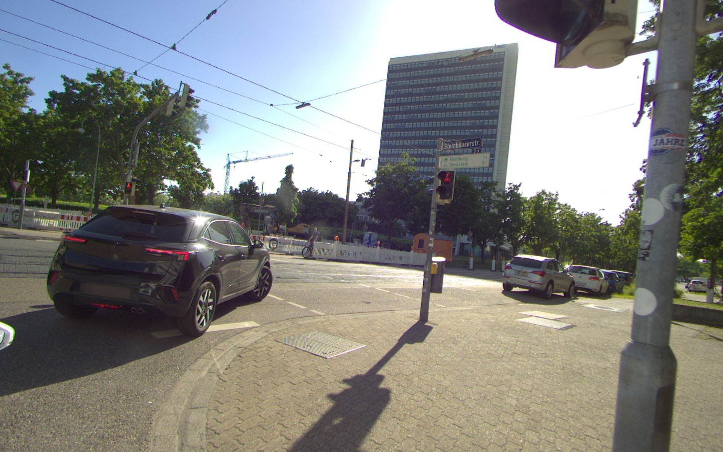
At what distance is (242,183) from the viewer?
4249cm

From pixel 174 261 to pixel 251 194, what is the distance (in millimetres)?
40078

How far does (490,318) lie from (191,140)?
3967 centimetres

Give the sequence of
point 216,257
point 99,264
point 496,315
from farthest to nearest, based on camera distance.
point 496,315
point 216,257
point 99,264

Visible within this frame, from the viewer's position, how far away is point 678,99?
116 centimetres

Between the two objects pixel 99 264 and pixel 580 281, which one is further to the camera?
pixel 580 281

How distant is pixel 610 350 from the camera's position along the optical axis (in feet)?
22.0

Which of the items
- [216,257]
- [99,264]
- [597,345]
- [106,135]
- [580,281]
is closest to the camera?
[99,264]

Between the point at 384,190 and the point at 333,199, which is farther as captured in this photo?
the point at 333,199

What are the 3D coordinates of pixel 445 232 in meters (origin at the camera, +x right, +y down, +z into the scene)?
(10.04, -0.39, 45.38)

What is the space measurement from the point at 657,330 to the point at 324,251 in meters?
16.9

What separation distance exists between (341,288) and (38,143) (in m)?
37.2

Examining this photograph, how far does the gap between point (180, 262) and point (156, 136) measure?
3402 cm

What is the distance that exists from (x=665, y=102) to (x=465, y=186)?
43984mm

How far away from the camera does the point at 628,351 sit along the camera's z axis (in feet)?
21.8

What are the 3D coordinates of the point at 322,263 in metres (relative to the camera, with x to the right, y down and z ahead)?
(-2.19, 1.41, 20.30)

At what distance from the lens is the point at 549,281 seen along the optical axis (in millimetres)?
15023

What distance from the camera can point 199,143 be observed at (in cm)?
4121

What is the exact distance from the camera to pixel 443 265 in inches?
1609

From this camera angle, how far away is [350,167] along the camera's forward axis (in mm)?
35674

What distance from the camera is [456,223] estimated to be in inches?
1849

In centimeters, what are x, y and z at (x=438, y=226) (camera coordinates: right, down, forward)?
(902, -104, 4431)
